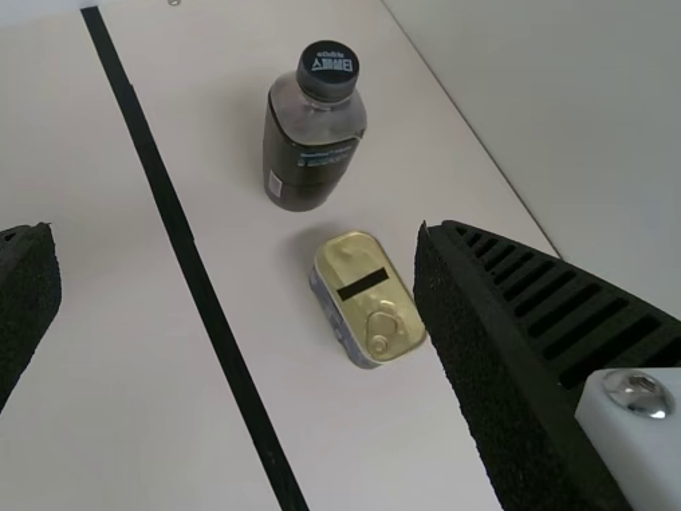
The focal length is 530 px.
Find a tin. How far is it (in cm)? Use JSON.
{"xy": [369, 302], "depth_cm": 39.8}
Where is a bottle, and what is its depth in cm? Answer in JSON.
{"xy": [311, 142], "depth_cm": 36.9}
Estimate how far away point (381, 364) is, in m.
0.387
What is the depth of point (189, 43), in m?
0.552
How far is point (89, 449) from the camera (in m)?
0.374
